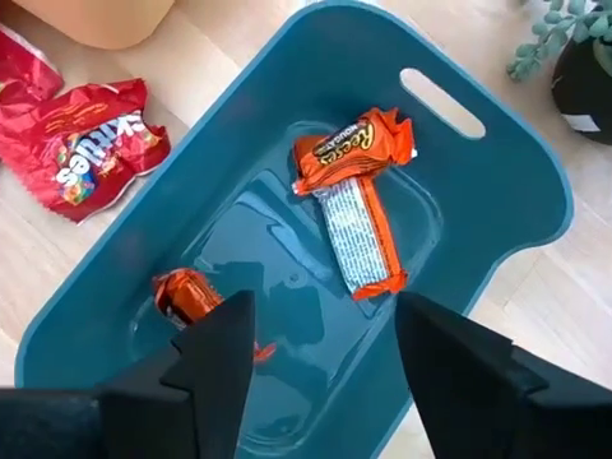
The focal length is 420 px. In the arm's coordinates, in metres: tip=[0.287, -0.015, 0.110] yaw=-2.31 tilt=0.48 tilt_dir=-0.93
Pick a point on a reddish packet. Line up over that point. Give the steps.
Reddish packet: at (78, 145)
Going straight down, the gripper lands at: (286, 289)
Error right in the picture ≈ -0.106 m
Error up in the picture ≈ 0.070 m
Picture right, in the arm's axes = (cos(yaw), sin(yaw)) = (cos(-2.31), sin(-2.31)) = (-0.674, -0.739)
Picture up, in the arm's axes = (-sin(yaw), cos(yaw)) = (0.739, -0.674)
Move = error right · picture right + error up · picture up = -0.106 · (-0.674, -0.739) + 0.070 · (0.739, -0.674) = (0.123, 0.031) m
New position = tip + move = (0.287, -0.015) + (0.123, 0.031) = (0.410, 0.016) m
Distance to move = √(0.123² + 0.031²) = 0.127 m
Already lined up (within 0.02 m)? 0.127 ≥ 0.02, so no
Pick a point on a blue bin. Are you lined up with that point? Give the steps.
Blue bin: at (217, 218)
Going straight down, the gripper lands at: (286, 289)
Error right in the picture ≈ -0.038 m
Error up in the picture ≈ 0.039 m
Picture right, in the arm's axes = (cos(yaw), sin(yaw)) = (cos(-2.31), sin(-2.31)) = (-0.674, -0.739)
Picture up, in the arm's axes = (-sin(yaw), cos(yaw)) = (0.739, -0.674)
Move = error right · picture right + error up · picture up = -0.038 · (-0.674, -0.739) + 0.039 · (0.739, -0.674) = (0.054, 0.002) m
New position = tip + move = (0.287, -0.015) + (0.054, 0.002) = (0.341, -0.013) m
Distance to move = √(0.054² + 0.002²) = 0.054 m
Lined up (within 0.02 m)? 0.054 ≥ 0.02, so no
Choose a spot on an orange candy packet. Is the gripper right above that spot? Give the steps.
Orange candy packet: at (186, 298)
Going straight down, the gripper lands at: (286, 289)
Error right in the picture ≈ -0.050 m
Error up in the picture ≈ -0.003 m
Picture right, in the arm's axes = (cos(yaw), sin(yaw)) = (cos(-2.31), sin(-2.31)) = (-0.674, -0.739)
Picture up, in the arm's axes = (-sin(yaw), cos(yaw)) = (0.739, -0.674)
Move = error right · picture right + error up · picture up = -0.050 · (-0.674, -0.739) + (-0.003) · (0.739, -0.674) = (0.031, 0.039) m
New position = tip + move = (0.287, -0.015) + (0.031, 0.039) = (0.318, 0.024) m
Distance to move = √(0.031² + 0.039²) = 0.050 m
Lined up (within 0.02 m)? 0.050 ≥ 0.02, so no
